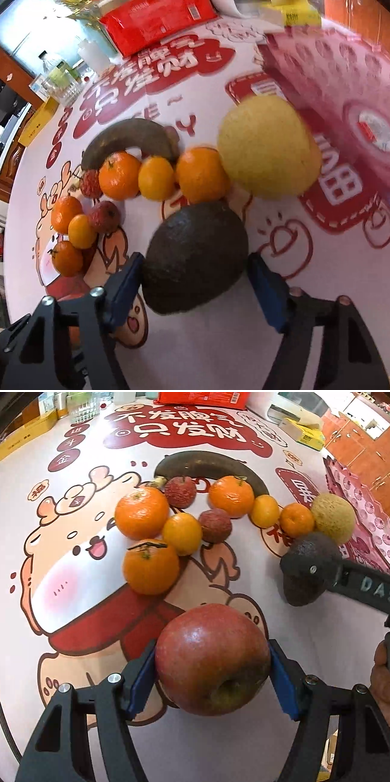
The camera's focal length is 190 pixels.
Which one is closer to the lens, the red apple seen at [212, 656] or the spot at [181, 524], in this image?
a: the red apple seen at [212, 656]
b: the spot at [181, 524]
a
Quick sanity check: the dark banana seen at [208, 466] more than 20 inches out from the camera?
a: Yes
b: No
b
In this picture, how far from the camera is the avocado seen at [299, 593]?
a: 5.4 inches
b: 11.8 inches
a
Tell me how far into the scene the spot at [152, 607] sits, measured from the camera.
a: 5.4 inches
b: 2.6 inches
a
